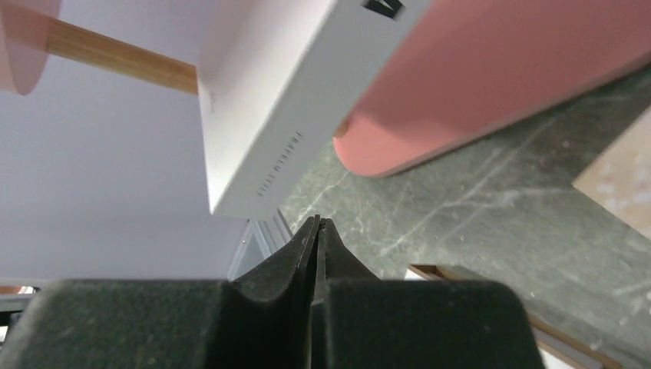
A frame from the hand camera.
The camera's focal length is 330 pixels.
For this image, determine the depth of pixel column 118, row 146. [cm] About 55 cm
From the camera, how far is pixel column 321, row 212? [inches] About 21 in
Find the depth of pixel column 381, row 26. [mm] About 140 mm
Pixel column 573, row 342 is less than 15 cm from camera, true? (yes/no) No
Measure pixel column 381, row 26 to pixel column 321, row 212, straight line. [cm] About 40 cm
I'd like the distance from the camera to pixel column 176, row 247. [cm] About 70 cm
